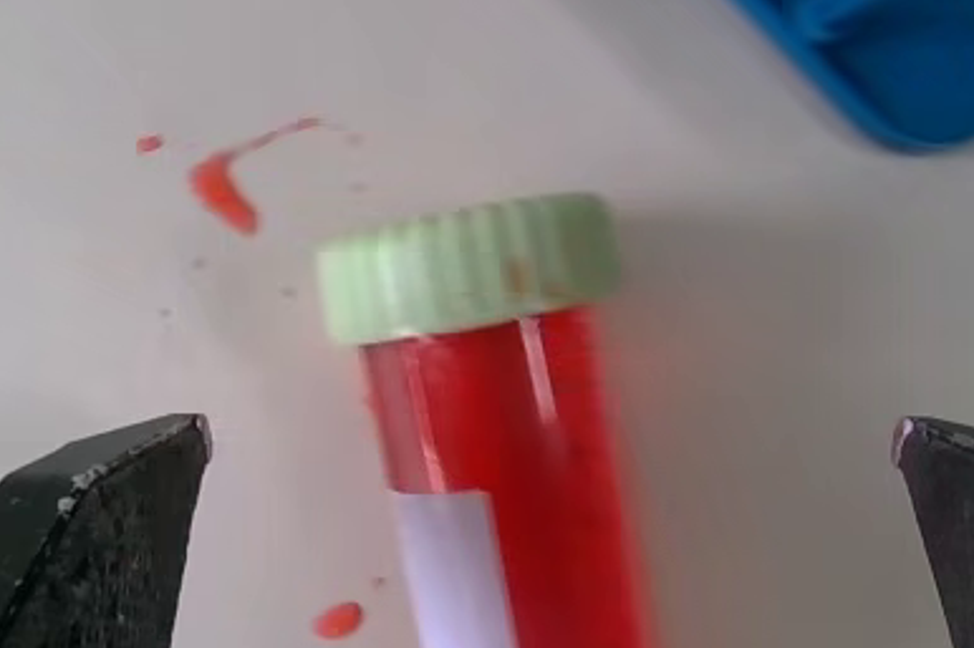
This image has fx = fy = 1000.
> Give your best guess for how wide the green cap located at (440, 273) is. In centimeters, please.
1.3 centimeters
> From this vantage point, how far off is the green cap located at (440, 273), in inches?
4.3 inches
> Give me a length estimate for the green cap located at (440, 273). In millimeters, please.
34 millimeters
